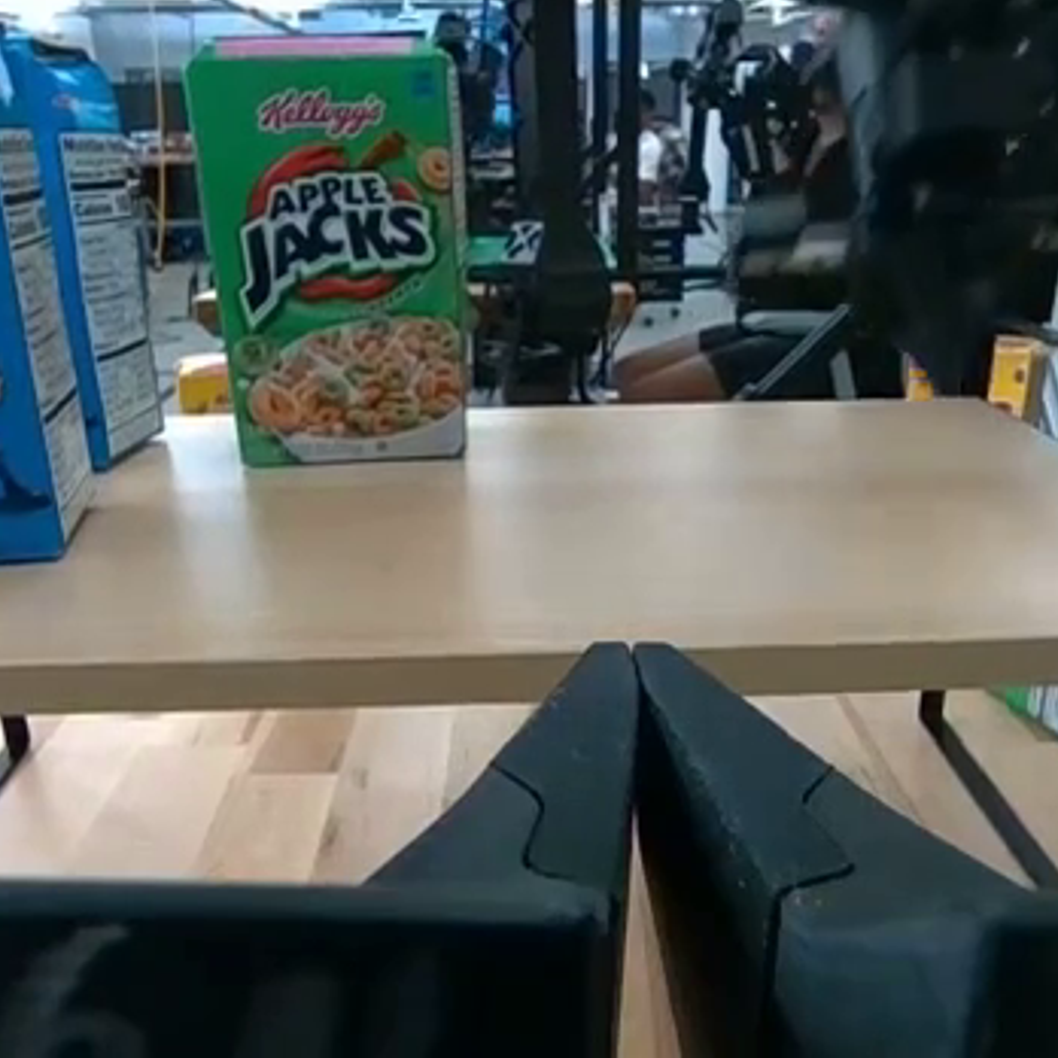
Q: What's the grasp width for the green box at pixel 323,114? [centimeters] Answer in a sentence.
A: The span of the green box at pixel 323,114 from edge to edge is 7.2 cm.
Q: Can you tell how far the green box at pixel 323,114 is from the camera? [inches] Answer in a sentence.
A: From the lens, the green box at pixel 323,114 is about 10.8 in away.
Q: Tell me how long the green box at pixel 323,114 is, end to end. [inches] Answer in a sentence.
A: Measured along its longest side, the green box at pixel 323,114 is about 4.8 in.
